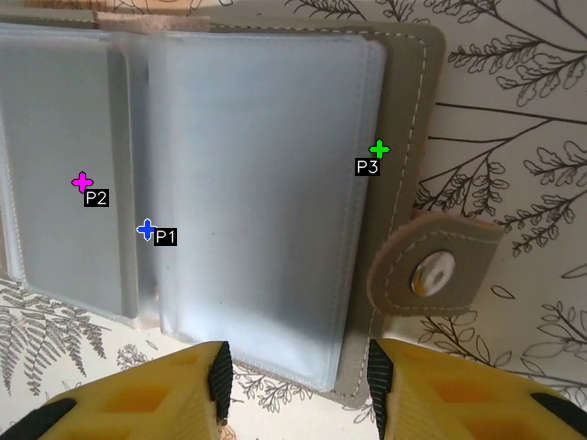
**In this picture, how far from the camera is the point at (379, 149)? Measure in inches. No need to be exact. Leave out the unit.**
3

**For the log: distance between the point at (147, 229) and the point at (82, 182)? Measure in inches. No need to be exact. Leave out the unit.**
1

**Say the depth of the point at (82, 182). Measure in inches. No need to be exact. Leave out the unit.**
4

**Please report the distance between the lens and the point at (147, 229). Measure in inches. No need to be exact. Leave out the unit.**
4

